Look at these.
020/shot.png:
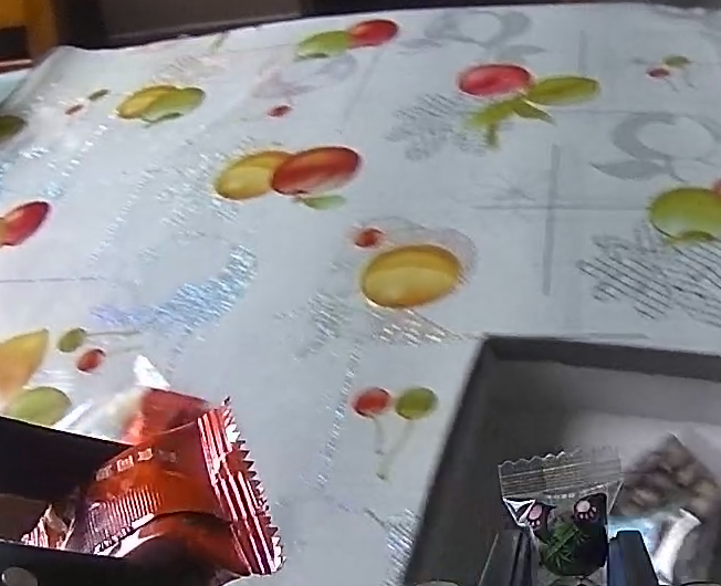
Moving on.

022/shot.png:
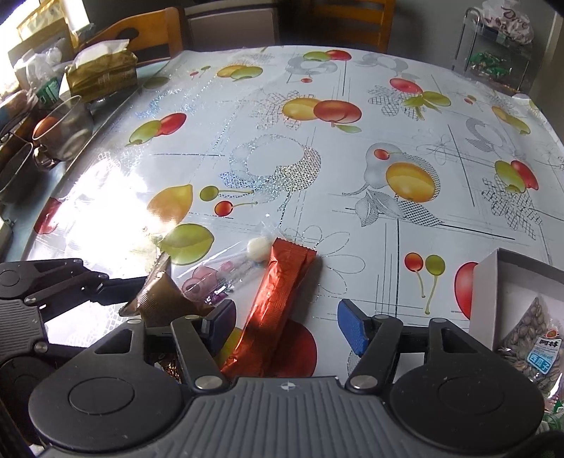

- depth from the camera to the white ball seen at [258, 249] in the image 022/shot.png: 20.5cm.
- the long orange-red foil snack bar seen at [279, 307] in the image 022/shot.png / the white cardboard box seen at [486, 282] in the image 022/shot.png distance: 15.5cm.
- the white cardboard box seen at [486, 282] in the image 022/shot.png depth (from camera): 15.1cm.
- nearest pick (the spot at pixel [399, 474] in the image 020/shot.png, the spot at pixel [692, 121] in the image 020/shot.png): The spot at pixel [399, 474] in the image 020/shot.png.
